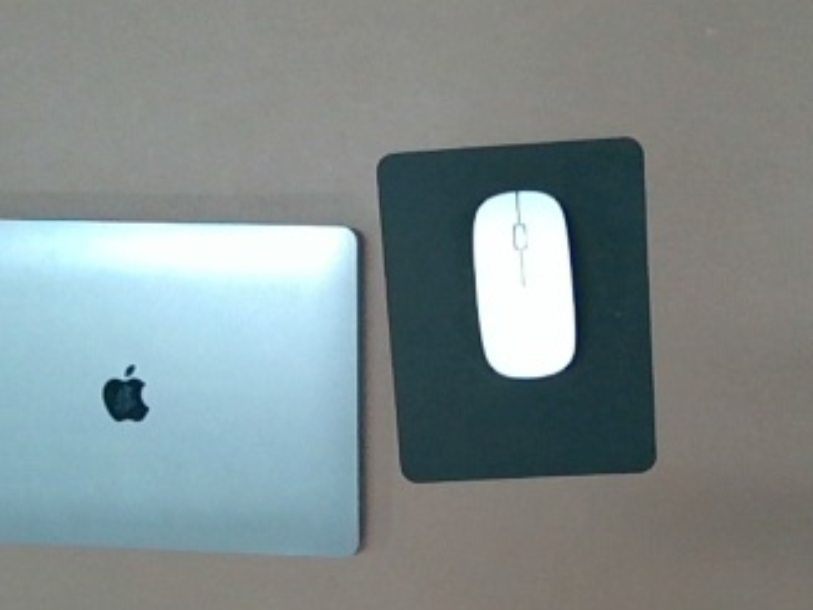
Query: Hey, quick one: is the silver laptop or the white mouse the smaller object in real life?
Result: white mouse
Query: For reaching the silver laptop, does the white mouse go up or down in the picture?
Result: down
Query: To put the silver laptop where the white mouse is, should it go right or left in the photo?
Result: right
